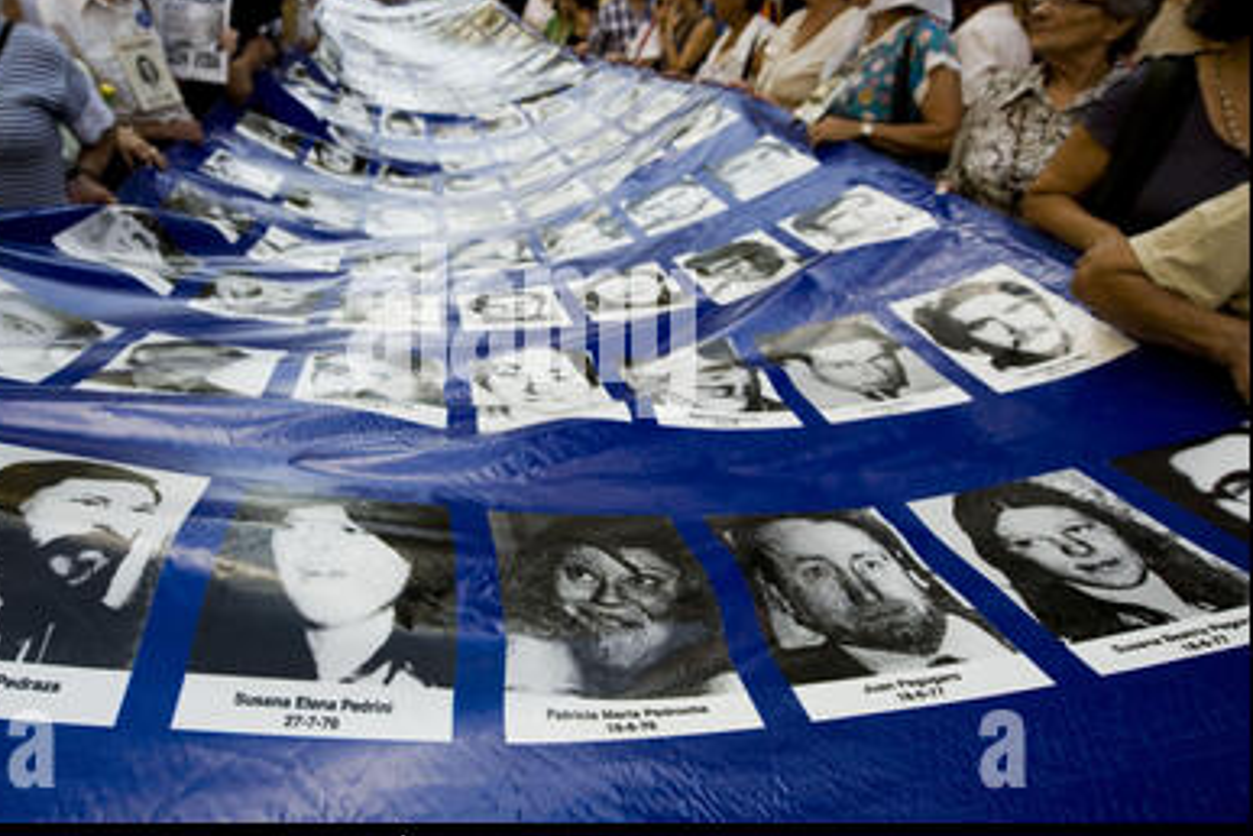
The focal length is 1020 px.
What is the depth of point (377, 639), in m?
1.084
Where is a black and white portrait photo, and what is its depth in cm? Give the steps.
Pixel: (1092, 568)
Edges: (914, 503), (1244, 633)
Size in the image = sqrt((1244 - 914)**2 + (633 - 503)**2) = 355 px
Real size ~ 37.9 cm
Distance = focal length * real size / size in the image = 1020 * 37.9 / 355 = 108.9 cm
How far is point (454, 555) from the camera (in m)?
1.211
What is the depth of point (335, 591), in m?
1.123
